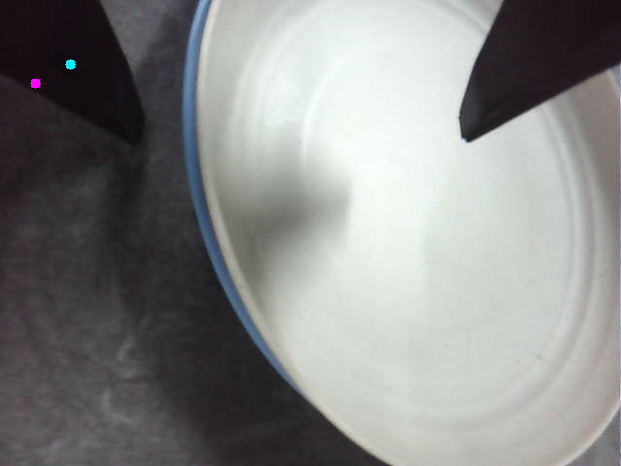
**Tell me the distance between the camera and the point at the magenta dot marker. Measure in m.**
0.087m

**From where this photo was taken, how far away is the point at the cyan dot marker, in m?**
0.089m

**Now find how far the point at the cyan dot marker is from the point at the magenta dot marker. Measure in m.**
0.008m

